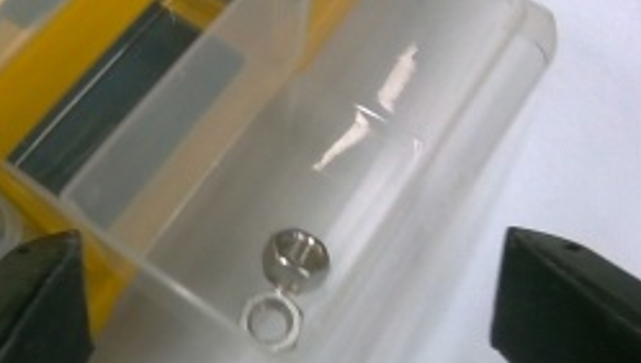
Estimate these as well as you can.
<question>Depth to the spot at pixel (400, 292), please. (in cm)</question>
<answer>23.0 cm</answer>
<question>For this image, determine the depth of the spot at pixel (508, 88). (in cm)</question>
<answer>27.7 cm</answer>
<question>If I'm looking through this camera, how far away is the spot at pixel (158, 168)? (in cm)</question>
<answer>20.1 cm</answer>
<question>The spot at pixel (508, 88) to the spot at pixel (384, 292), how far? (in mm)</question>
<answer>116 mm</answer>
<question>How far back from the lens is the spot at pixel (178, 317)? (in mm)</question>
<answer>215 mm</answer>
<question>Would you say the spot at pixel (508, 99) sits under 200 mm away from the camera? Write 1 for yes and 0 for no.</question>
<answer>0</answer>
